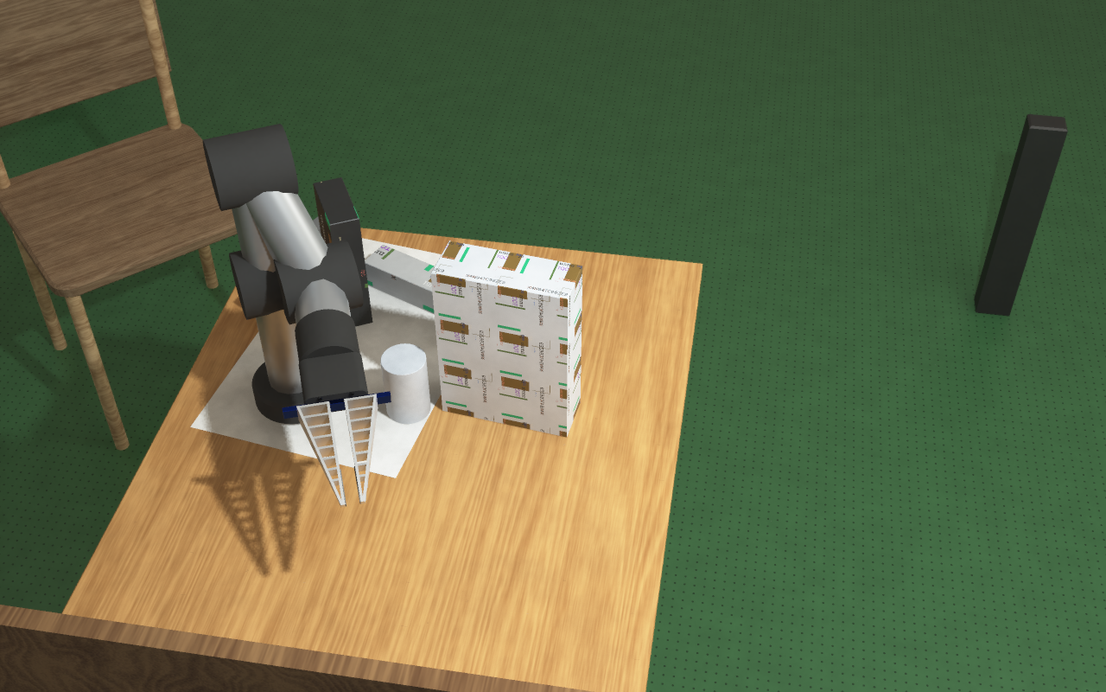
> Camera-to-box at (x=508, y=336) range? I need it in metres. Format: JSON
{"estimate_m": 1.53}
> How much distance separates the camera from the spot at (x=823, y=416)? I need it in metres. Format: JSON
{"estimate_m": 2.87}
> Roughly how far is the spot at (x=823, y=416) from the box at (x=508, y=336) in the actual scene? I need it in metres. Format: JSON
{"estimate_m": 1.49}
> Report the depth value at the cylinder at (x=406, y=383). I need it in metres. Format: JSON
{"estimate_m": 1.59}
> The spot at (x=696, y=210): how much farther than the spot at (x=400, y=377)? I need it in metres. Format: JSON
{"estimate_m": 1.83}
